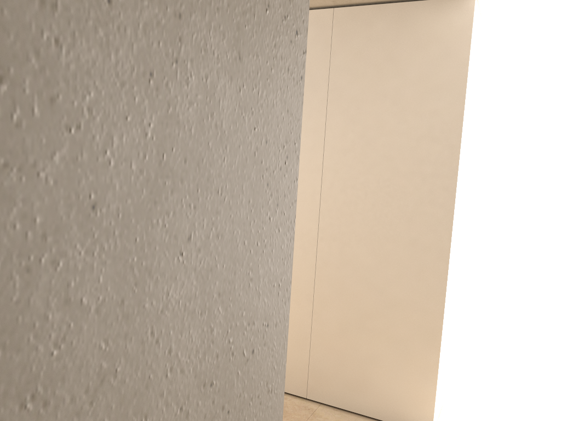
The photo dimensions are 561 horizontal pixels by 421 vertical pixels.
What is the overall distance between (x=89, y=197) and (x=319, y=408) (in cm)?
313

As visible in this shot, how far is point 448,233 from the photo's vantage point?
2722 millimetres

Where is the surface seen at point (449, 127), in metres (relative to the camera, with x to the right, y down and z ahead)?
(0.93, -0.46, 2.68)

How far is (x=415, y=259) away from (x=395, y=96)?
94cm

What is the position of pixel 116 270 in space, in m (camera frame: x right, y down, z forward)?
(-0.10, 0.04, 0.28)

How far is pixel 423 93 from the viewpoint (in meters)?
2.73

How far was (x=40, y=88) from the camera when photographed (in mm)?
227

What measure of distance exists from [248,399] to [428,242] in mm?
2479

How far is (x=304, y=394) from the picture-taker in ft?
10.5

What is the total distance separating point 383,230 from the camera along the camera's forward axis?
288cm

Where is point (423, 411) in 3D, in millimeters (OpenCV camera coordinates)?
(838, 1179, 2853)

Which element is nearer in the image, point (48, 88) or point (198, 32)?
point (48, 88)

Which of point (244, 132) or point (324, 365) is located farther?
point (324, 365)

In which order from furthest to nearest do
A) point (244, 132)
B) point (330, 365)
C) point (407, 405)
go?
1. point (330, 365)
2. point (407, 405)
3. point (244, 132)

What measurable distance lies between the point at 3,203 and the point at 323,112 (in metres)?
2.87

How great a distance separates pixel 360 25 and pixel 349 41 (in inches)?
4.3

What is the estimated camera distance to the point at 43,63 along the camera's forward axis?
0.23 m

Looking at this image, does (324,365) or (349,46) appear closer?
(349,46)

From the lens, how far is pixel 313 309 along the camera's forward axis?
3121 millimetres

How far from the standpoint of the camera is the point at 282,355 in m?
0.51

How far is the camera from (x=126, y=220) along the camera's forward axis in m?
0.29

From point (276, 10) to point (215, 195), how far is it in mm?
180

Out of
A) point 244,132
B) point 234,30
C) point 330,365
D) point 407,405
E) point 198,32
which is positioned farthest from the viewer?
point 330,365
